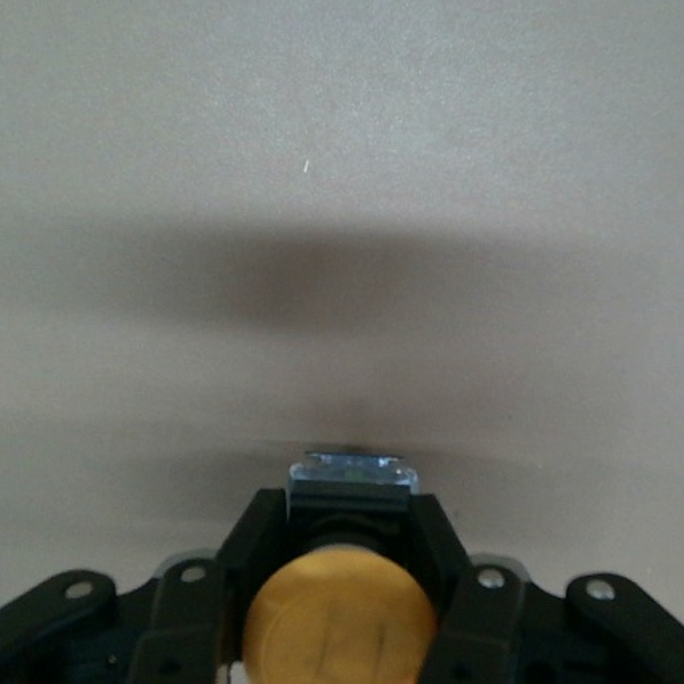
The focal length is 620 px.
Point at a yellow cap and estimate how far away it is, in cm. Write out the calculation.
Pixel: (342, 616)
Edges: (247, 616), (434, 616)
Apparent span = 434 − 247 = 187 px
Actual span ≈ 3.6 cm
Distance from the camera = focal length × actual span ÷ apparent span = 620 × 3.6 ÷ 187 = 11.9 cm
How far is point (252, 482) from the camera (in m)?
0.205
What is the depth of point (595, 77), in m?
0.186
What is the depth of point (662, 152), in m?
0.191
